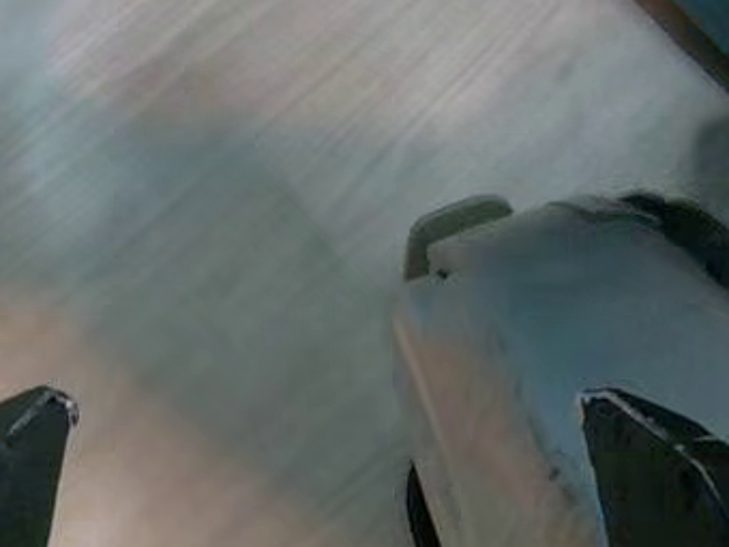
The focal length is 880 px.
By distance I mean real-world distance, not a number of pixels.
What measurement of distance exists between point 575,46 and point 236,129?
219 millimetres

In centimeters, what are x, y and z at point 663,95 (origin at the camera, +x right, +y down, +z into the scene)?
(18.3, -11.1, 56.4)

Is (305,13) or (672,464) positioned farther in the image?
(305,13)

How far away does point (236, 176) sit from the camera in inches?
20.33

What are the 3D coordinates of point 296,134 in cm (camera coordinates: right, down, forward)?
(-4.1, -8.5, 52.7)

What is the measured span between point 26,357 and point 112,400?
0.055 metres

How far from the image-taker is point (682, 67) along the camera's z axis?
568 millimetres

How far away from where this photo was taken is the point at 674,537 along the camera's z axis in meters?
0.093

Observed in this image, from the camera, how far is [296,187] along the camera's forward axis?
20.46 inches

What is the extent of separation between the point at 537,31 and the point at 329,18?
13.1 centimetres

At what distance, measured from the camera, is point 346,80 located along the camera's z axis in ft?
1.763

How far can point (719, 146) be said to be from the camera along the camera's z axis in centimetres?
56.3

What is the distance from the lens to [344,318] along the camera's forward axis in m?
0.507

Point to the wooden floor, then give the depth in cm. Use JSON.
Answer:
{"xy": [123, 153], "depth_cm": 50.9}

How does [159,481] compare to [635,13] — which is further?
[635,13]

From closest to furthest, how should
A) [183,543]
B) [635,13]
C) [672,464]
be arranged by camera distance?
[672,464] → [183,543] → [635,13]

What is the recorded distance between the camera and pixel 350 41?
1.782 ft

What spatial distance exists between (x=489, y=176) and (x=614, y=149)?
80mm
